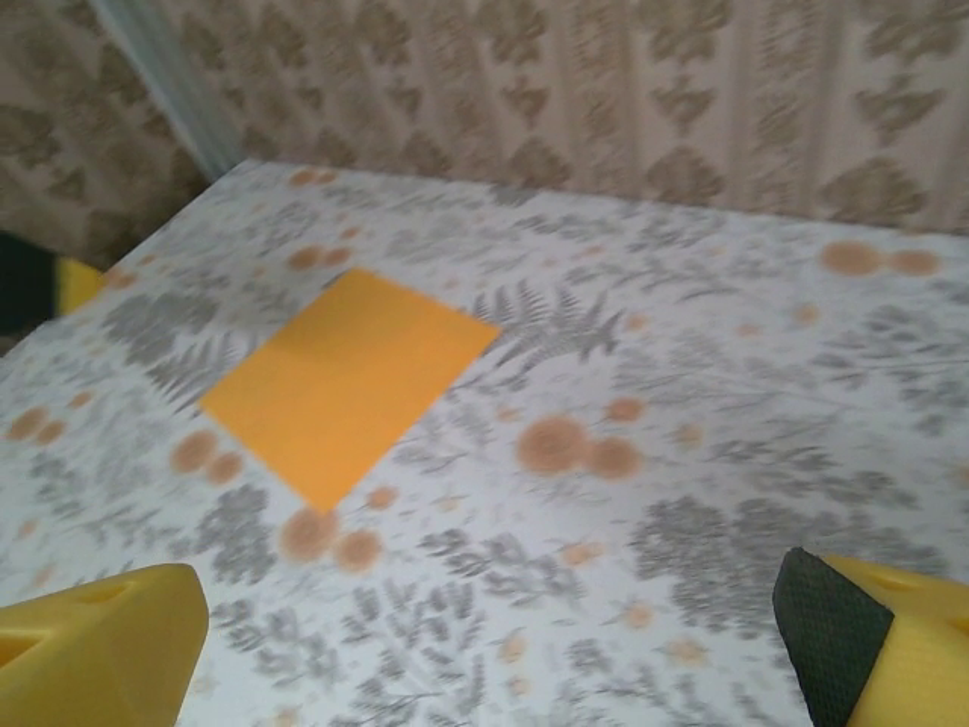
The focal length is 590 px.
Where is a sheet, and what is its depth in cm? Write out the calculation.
Location: (348, 379)
Edges: (261, 460), (420, 293)
Apparent size = √((420 − 261)² + (460 − 293)²) = 231 px
Physical size ≈ 19.5 cm
Depth = focal length × physical size / apparent size = 590 × 19.5 / 231 = 49.8 cm
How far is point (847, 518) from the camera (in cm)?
31.8
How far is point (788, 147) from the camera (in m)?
0.442
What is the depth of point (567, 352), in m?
0.447
